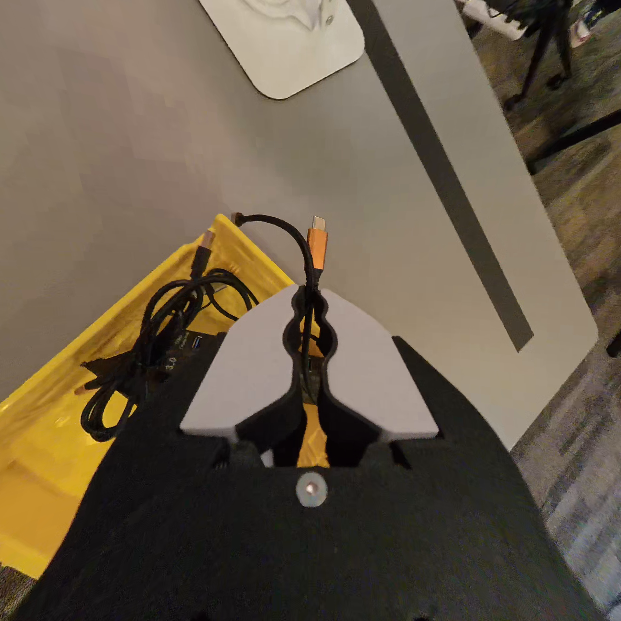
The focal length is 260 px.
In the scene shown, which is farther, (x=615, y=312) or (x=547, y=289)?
(x=615, y=312)

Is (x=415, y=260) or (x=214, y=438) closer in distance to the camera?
(x=214, y=438)

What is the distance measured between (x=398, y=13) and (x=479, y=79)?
0.15 m

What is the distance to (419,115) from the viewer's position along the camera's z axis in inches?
14.39

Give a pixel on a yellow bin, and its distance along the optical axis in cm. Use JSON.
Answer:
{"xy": [50, 420], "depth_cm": 23.4}

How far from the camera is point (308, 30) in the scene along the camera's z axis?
1.016 feet

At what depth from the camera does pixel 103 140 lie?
25.2 centimetres

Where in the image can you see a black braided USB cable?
(309, 257)

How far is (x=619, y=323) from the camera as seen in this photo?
5.570 ft

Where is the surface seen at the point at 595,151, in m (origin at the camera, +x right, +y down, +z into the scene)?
(1.745, -0.976, 1.597)

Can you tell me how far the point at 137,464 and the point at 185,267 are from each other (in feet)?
0.58

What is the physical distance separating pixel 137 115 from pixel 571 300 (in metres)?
0.70

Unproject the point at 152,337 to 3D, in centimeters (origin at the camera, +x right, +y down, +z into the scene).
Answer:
(-11.5, 1.9, 18.9)

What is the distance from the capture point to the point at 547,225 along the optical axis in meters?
0.45

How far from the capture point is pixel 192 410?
6.8 centimetres

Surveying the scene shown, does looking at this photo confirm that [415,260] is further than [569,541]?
No

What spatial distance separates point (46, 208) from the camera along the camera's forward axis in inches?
9.42

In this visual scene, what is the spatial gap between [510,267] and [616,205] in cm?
215.4

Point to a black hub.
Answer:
(188, 349)

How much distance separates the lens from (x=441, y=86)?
0.38m
